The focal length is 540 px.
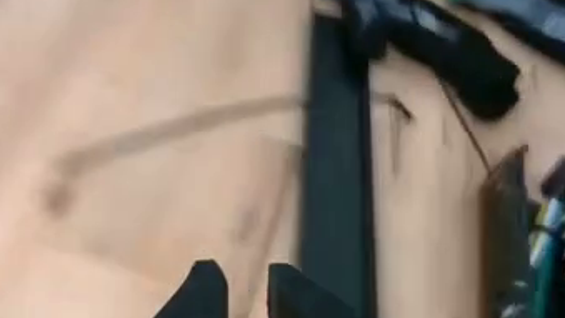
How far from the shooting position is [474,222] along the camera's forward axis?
398 mm

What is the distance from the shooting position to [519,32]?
0.566 metres

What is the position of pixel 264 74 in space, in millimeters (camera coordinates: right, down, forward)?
(-17, -69, 450)

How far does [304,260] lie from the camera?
343 mm

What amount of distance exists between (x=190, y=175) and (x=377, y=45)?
0.215 metres

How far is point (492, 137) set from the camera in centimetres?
46.2

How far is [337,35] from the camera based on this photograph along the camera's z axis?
19.78 inches

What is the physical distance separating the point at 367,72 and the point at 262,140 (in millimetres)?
131

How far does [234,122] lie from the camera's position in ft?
1.335

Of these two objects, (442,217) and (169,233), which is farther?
(442,217)

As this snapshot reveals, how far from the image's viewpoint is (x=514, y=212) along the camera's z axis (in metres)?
0.378

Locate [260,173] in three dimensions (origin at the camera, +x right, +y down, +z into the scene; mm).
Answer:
(-16, 11, 381)

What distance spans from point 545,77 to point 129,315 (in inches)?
17.06

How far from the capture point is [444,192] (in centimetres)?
41.1

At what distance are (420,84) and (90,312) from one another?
333 millimetres

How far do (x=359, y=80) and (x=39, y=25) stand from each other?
0.269 meters

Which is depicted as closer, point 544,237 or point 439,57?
point 544,237

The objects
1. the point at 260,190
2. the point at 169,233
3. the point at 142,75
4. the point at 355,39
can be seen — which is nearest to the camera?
the point at 169,233

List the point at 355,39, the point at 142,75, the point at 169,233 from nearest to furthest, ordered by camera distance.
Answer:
the point at 169,233 < the point at 142,75 < the point at 355,39

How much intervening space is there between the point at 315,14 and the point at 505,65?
16.8cm

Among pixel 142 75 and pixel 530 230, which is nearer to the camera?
pixel 530 230

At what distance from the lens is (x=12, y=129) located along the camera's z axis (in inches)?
13.97

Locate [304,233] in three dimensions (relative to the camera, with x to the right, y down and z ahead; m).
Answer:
(0.013, 0.049, 0.356)
